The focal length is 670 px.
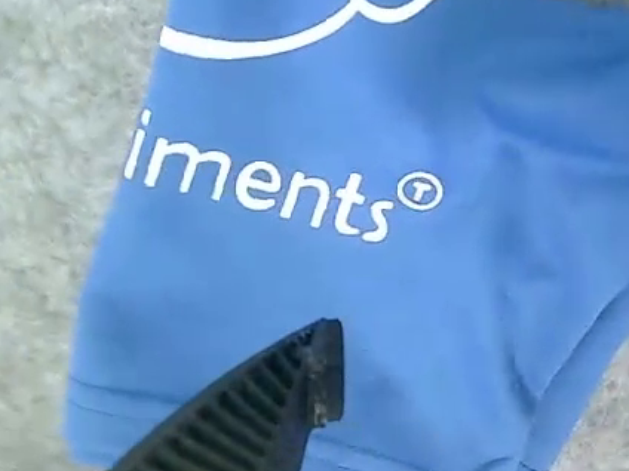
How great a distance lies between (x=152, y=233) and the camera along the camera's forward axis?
0.211 metres

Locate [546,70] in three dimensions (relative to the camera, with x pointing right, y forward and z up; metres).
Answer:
(0.058, 0.163, 0.042)

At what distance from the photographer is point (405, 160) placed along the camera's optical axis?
0.591 feet

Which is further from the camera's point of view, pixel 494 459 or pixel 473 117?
pixel 494 459

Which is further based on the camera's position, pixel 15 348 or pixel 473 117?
pixel 15 348

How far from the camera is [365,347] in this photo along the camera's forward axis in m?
0.208

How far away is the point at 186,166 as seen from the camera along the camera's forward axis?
204mm

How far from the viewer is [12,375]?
0.803 feet

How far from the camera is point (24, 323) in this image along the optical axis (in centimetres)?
23.6

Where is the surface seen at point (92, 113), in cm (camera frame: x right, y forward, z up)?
(-6.5, 20.7, 3.6)

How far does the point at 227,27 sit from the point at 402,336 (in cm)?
10.3

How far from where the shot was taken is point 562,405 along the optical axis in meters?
0.207

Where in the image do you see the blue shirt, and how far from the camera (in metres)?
(494, 174), 0.174 metres

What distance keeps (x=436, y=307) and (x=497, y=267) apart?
0.022m

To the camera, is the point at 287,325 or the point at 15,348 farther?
the point at 15,348

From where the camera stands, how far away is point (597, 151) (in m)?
0.169

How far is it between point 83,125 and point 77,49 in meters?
0.022

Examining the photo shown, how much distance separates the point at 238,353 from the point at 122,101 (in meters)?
0.082
